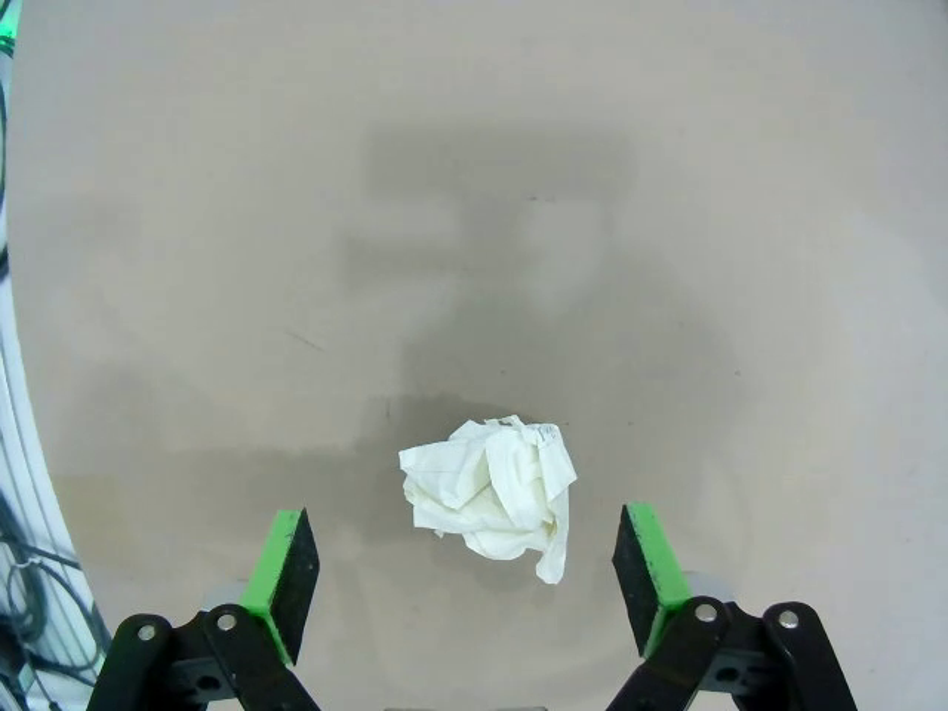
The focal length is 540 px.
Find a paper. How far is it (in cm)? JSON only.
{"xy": [492, 485], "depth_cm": 14.2}
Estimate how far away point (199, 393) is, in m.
0.166
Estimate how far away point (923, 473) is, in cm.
17.3
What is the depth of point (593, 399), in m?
0.166
